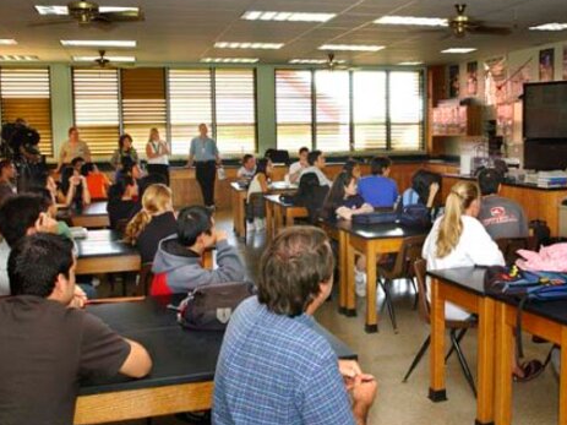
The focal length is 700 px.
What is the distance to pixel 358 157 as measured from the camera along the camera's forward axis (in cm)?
1488

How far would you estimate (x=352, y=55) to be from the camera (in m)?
12.5

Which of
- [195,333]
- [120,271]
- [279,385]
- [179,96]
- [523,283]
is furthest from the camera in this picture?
[179,96]

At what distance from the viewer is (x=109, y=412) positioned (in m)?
2.20

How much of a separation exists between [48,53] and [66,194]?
15.4 ft

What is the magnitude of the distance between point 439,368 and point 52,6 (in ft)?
19.5

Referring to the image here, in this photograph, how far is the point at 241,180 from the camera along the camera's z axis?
10396 millimetres

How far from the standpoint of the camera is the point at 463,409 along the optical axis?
3696mm

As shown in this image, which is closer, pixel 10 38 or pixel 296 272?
pixel 296 272

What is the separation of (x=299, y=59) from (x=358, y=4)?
585 centimetres

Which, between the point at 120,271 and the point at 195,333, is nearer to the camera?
the point at 195,333

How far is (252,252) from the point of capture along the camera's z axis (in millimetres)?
8467

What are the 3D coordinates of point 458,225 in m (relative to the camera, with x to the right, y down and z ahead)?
(0.99, 0.08, 3.90)

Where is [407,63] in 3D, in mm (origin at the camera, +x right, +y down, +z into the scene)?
(2519, -3045, 14013)

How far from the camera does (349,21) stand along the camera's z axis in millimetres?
8640

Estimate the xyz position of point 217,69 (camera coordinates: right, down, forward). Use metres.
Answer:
(-1.32, -2.87, 14.04)

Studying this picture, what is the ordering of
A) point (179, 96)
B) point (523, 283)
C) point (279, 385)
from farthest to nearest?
point (179, 96)
point (523, 283)
point (279, 385)

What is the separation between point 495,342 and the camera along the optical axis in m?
3.22

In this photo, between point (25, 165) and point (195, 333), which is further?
point (25, 165)

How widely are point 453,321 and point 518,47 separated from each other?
28.5ft

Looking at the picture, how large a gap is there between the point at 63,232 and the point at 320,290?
3.14 metres

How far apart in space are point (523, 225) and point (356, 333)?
1447mm

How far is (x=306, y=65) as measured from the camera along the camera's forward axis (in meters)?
14.3
